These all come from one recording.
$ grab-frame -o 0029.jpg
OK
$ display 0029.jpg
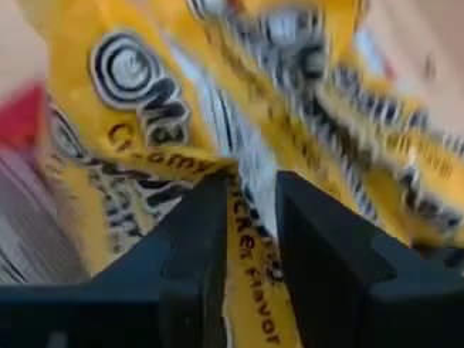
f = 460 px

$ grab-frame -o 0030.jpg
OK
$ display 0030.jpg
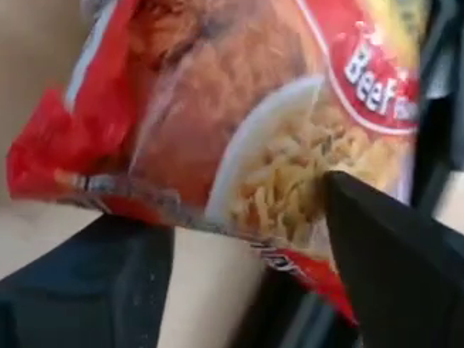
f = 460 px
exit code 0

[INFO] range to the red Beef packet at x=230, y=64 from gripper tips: 3.5 cm
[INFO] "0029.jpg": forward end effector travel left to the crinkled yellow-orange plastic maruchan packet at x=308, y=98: 3.0 cm
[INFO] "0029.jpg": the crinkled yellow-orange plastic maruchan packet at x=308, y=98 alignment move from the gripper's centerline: 1.7 cm to the right and 1.2 cm up
